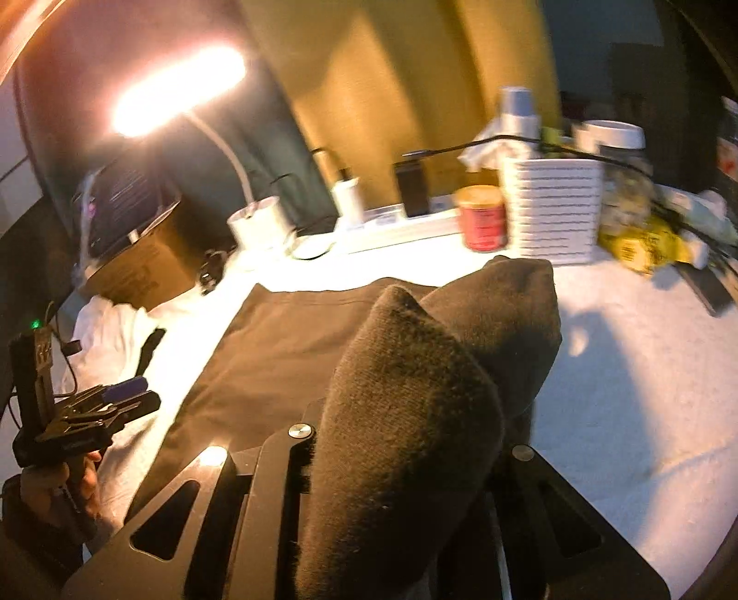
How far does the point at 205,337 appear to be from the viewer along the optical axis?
0.356 meters

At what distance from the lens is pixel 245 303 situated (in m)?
0.359

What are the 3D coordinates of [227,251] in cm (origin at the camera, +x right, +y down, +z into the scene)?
(-27.0, -9.8, 50.9)

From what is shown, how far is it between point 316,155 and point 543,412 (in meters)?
0.392

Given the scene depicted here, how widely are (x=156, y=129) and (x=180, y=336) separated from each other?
0.350m

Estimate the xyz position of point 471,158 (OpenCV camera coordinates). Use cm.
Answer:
(12.4, -16.8, 28.9)

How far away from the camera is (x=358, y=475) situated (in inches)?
2.03

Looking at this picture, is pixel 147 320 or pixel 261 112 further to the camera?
pixel 147 320

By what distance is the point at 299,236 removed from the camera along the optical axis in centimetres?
46.9

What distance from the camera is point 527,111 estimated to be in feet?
0.638

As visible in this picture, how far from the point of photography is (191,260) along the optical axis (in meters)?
0.442

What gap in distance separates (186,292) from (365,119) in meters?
0.413

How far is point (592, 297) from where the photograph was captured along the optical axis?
0.220 m

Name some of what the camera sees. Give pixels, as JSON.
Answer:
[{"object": "yellow packet", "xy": [645, 245]}]

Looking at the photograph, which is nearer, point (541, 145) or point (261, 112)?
point (541, 145)

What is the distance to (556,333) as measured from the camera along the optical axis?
0.115 meters

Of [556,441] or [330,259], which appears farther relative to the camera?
[330,259]

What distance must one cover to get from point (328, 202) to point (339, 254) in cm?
8.4
